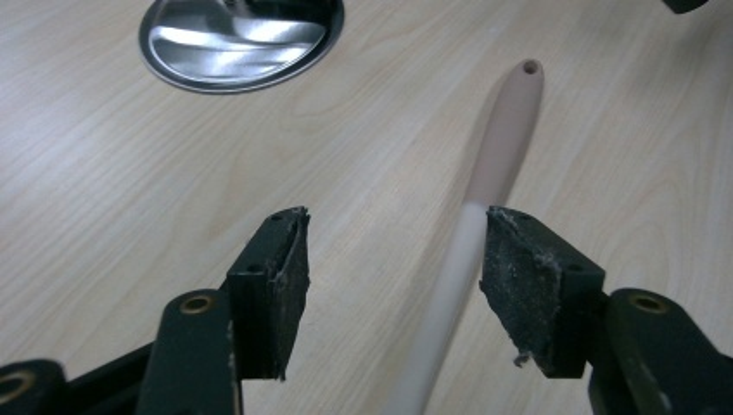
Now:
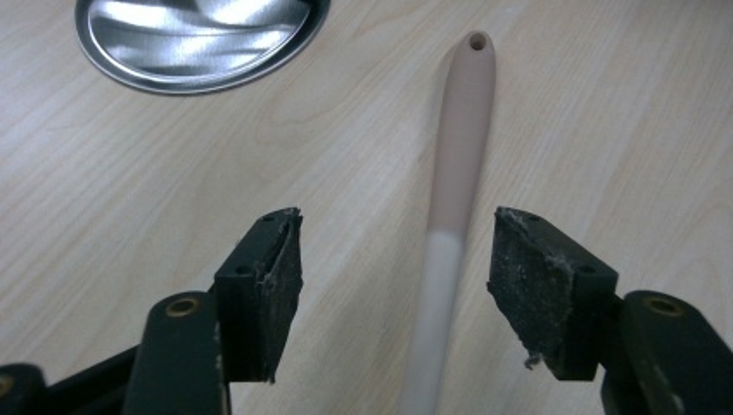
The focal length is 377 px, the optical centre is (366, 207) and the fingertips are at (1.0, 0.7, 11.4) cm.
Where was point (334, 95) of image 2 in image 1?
[344, 94]
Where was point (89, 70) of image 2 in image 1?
[147, 74]
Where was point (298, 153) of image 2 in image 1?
[313, 137]
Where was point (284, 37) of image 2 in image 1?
[302, 51]
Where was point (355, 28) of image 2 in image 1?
[363, 44]
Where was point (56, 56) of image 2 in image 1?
[122, 64]
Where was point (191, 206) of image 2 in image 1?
[225, 177]
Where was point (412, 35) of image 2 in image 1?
[410, 49]
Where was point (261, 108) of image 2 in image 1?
[285, 103]
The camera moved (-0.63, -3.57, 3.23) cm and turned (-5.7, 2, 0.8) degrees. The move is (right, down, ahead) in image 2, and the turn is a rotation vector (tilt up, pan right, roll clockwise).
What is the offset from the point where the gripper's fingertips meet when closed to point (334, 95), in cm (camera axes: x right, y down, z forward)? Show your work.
Same point in image 1: (344, 94)
Lens distortion: small
Corrected for the turn = (344, 94) rotated by (5.7, -2, -0.8) degrees = (328, 52)
Disparity in y = 52 - 95 = -43 px
Pixels from centre = 52 - 207 = -155 px
Depth = (focal length · move down - pixels from centre · move ahead) / disparity = (377 · (-3.57) - (-155) · 3.23) / (-43) = (-1345.89 - (-500.65)) / (-43) = -845.24 / (-43) = 19.7 cm
Right of the camera = (x - centre x) · depth / focal length = (334 - 366) · 19.7 / 377 = -1.7 cm
Down from the camera = (y - centre y) · depth / focal length = (95 - 207) · 19.7 / 377 = -5.9 cm
From the fingertips = (right, down, depth) - fingertips = (-1.7, -5.9, 19.7) - (1.0, 0.7, 11.4) = (-2.7, -6.6, 8.3) cm
If I closed now, would that point be between the fingertips? no
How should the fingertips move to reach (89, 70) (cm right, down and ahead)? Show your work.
Same point in image 1: (147, 74)
Lens distortion: small
Corrected for the turn = (147, 74) rotated by (5.7, -2, -0.8) degrees = (117, 30)
Disparity in y = 30 - 70 = -40 px
Pixels from centre = 30 - 207 = -177 px
Depth = (focal length · move down - pixels from centre · move ahead) / disparity = (377 · (-3.57) - (-177) · 3.23) / (-40) = (-1345.89 - (-571.71)) / (-40) = -774.18 / (-40) = 19.4 cm
Right of the camera ≈ -14.5 cm
Down from the camera ≈ -7.2 cm
From the fingertips = (right, down, depth) - fingertips = (-14.5, -7.2, 19.4) - (1.0, 0.7, 11.4) = (-15.5, -7.9, 8.0) cm
If I closed now, would that point be between the fingertips? no
